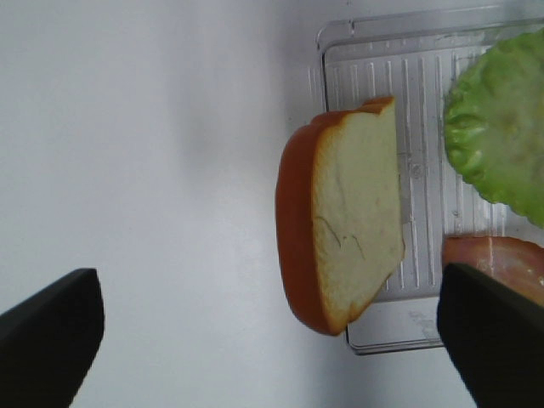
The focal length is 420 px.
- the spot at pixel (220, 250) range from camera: 300 millimeters
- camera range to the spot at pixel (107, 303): 305 millimeters
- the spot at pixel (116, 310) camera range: 306 millimeters
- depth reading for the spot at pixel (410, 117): 288 millimeters
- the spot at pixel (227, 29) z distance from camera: 279 millimeters
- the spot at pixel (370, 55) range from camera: 282 millimeters
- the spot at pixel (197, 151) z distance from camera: 290 millimeters
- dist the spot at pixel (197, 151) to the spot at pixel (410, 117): 148 millimeters
